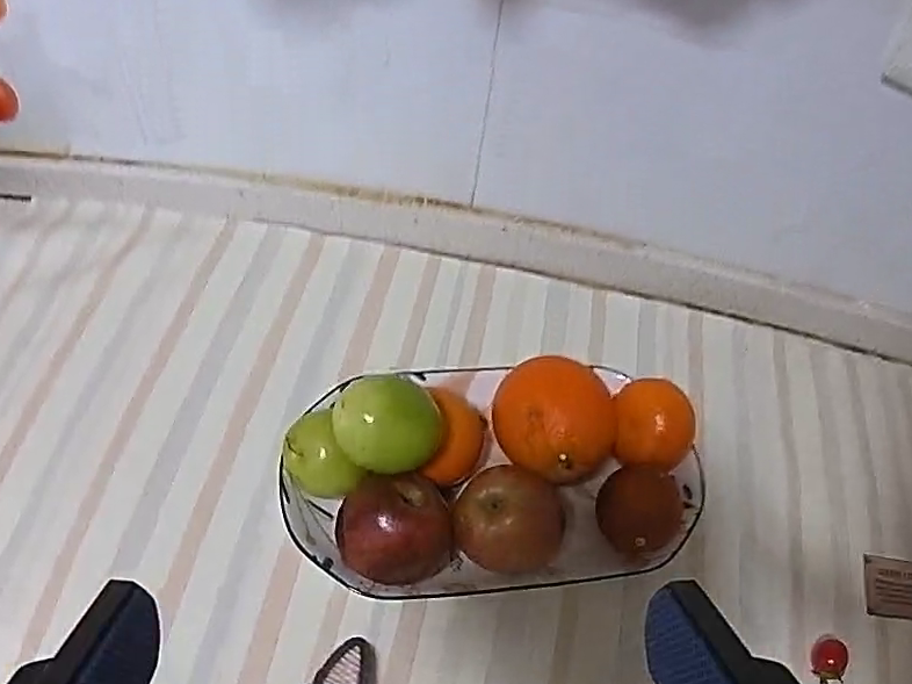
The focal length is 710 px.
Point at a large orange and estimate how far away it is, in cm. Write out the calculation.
Position in the image: (551, 412)
Opposite edges: (499, 388), (613, 445)
Size in pixels = √((613 − 499)² + (445 − 388)²) = 127 px
Physical size ≈ 7.8 cm
Distance from the camera = focal length × physical size / size in pixels = 710 × 7.8 / 127 = 43.6 cm
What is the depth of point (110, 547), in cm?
42.8
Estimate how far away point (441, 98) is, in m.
0.48
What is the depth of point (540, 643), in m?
0.41
